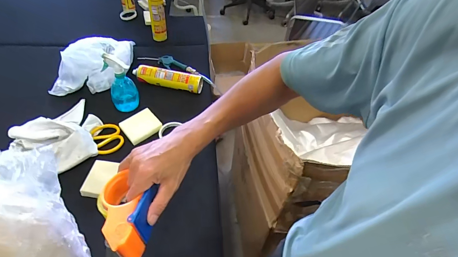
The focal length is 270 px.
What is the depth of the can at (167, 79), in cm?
99.5
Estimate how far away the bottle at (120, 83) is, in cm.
89.0
